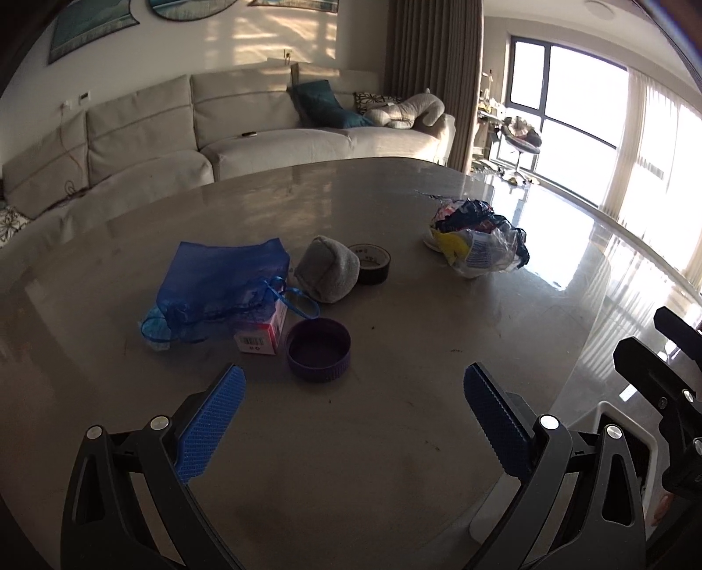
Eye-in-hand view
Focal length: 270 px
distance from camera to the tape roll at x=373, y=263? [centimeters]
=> Roughly 27.4 centimeters from the viewpoint.
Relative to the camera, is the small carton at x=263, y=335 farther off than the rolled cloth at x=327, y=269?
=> No.
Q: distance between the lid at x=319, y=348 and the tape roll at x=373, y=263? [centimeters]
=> They're about 11.7 centimeters apart.
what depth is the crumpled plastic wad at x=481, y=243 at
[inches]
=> About 9.1 inches.
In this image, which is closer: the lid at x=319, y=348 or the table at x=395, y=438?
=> The table is closer.
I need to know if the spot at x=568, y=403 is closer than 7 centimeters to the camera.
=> No.
